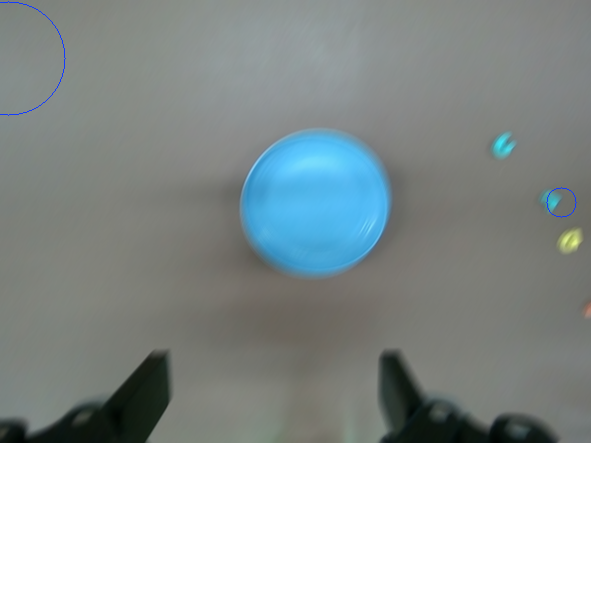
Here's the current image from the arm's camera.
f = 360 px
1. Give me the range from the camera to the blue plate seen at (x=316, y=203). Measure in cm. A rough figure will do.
50
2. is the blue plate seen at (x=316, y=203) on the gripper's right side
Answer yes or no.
Yes.
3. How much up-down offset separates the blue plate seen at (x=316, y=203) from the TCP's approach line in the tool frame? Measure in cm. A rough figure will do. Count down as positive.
-6
